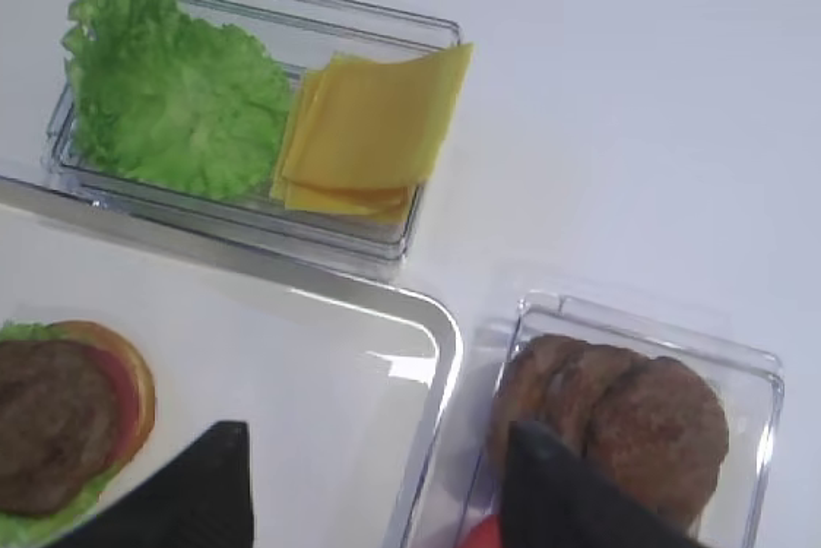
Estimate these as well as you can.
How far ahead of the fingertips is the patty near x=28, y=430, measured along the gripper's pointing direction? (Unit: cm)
Approximately 21.4 cm.

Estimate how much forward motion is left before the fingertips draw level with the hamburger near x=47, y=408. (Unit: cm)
About 21.9 cm, forward only.

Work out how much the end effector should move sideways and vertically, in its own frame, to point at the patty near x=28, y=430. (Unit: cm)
In the gripper's frame, pointing the fingers straight at the patty near x=28, y=430 calls for a shift of 17.6 cm to the left and 11.3 cm down.

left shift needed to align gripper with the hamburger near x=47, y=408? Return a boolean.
true

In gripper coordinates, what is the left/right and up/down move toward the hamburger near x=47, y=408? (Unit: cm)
The gripper should go 16.7 cm to the left and 10.3 cm down.

